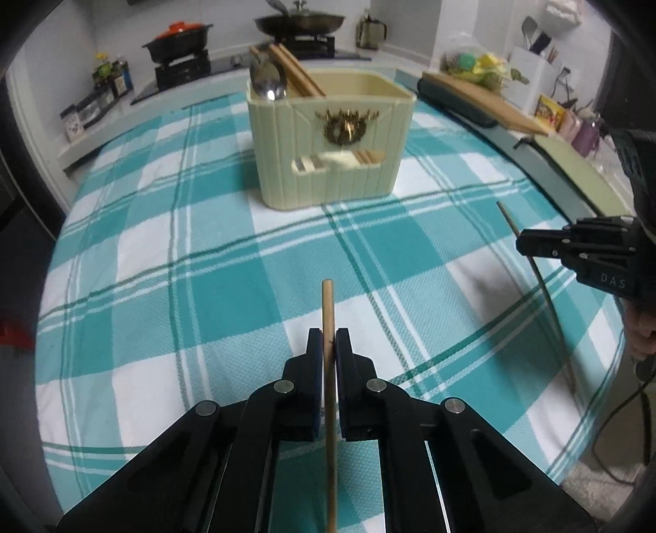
[request] How far is pixel 261,139 from where the picture was taken (m)? Answer in JSON.
[reply] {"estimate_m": 0.198}
[request] Taking 0.9 m as the threshold, is pixel 223,130 beyond it from the camera? Answer in JSON.
[reply] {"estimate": false}
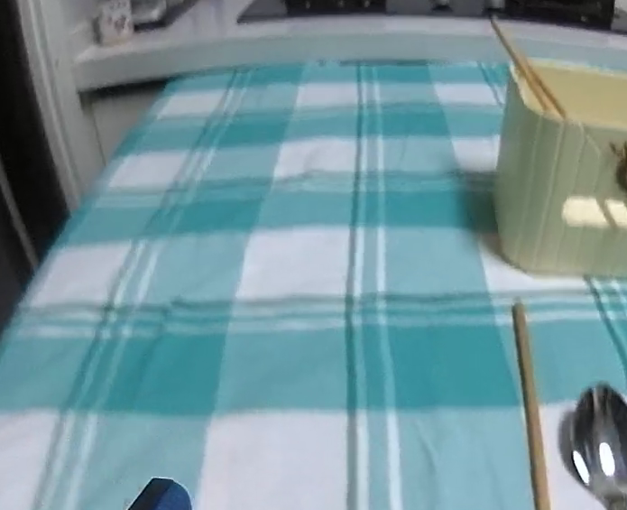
[request] How far is pixel 112,427 from where the picture was taken (m)? Answer in JSON.
[reply] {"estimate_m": 0.302}
[request] Taking 0.2 m as the threshold, is pixel 26,428 beyond it from the camera? Answer in JSON.
[reply] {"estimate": true}
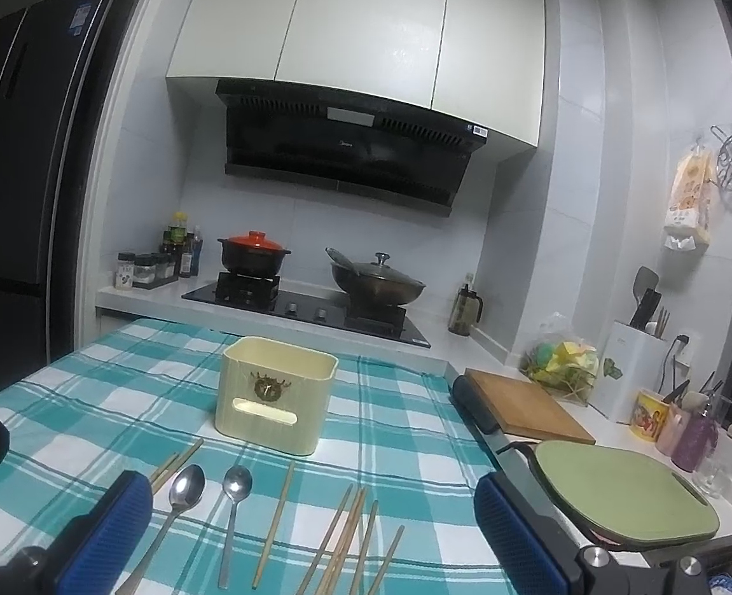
[request] How far is pixel 13,219 from where the picture was taken (m)? Answer in JSON.
[reply] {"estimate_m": 0.832}
[request] Taking 0.48 m as the threshold, is pixel 175,585 beyond it from the camera? Answer in JSON.
[reply] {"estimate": false}
